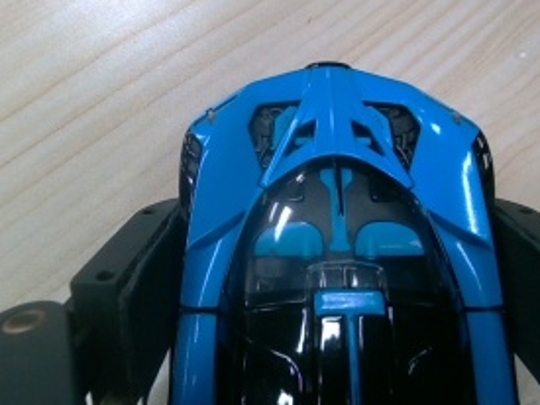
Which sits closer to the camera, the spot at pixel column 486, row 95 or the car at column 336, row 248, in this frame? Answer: the car at column 336, row 248
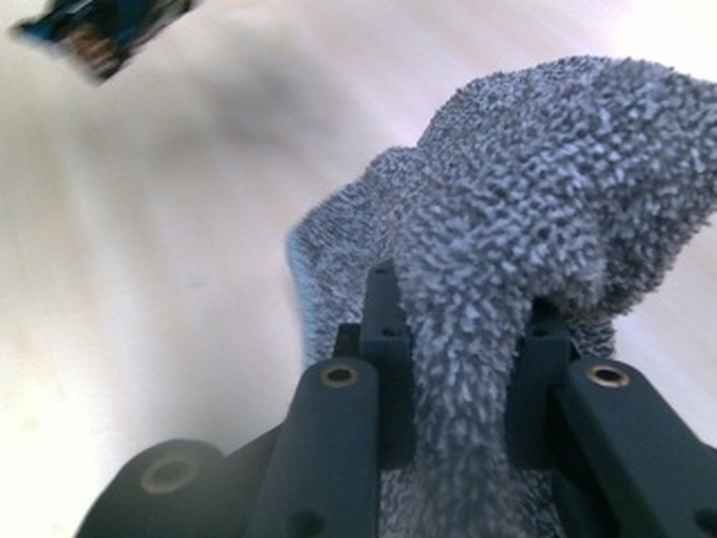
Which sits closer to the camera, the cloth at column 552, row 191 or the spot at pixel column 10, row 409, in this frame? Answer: the cloth at column 552, row 191
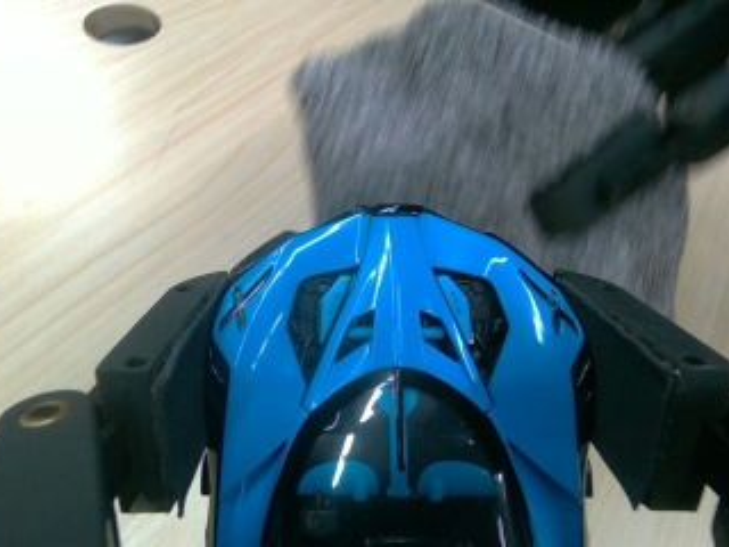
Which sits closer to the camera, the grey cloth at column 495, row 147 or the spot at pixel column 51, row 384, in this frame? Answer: the grey cloth at column 495, row 147
